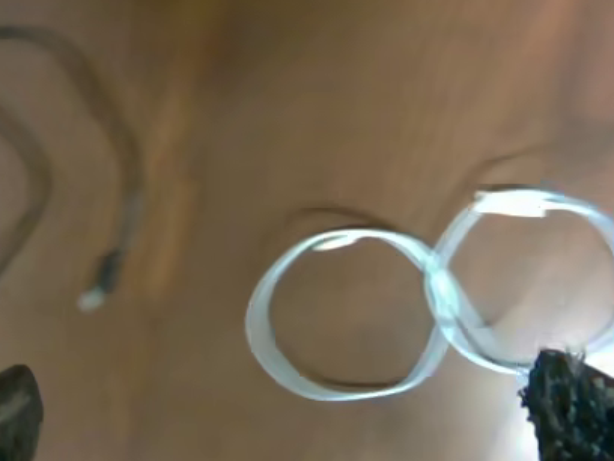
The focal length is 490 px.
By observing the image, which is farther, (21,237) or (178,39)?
(21,237)

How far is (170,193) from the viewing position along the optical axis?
33.4cm

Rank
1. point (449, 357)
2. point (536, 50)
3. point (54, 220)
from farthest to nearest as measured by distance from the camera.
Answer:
1. point (54, 220)
2. point (449, 357)
3. point (536, 50)

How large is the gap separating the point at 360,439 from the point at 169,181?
215 millimetres

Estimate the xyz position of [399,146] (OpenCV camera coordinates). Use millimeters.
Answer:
(55, -50, 297)

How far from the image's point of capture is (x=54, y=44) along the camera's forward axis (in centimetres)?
34.3

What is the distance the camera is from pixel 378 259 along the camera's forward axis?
307 millimetres

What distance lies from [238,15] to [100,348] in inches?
10.20

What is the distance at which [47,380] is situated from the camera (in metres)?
0.376

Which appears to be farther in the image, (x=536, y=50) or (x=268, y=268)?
(x=268, y=268)

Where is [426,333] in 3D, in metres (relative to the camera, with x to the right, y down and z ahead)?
(0.073, 0.063, 0.305)

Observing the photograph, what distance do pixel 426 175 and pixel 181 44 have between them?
18.1 centimetres

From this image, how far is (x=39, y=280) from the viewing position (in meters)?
0.368

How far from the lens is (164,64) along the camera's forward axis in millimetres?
325

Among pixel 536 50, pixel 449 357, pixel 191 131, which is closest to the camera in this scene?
pixel 536 50

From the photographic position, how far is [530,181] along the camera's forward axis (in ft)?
0.929

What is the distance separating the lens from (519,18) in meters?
0.276

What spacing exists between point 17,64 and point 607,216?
0.407m

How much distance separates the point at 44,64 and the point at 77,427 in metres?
0.281

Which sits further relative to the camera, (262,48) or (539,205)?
(262,48)

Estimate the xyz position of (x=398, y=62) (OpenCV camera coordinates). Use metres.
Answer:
(0.053, -0.098, 0.292)

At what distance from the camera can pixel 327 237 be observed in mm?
312

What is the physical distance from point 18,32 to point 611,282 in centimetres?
42.7
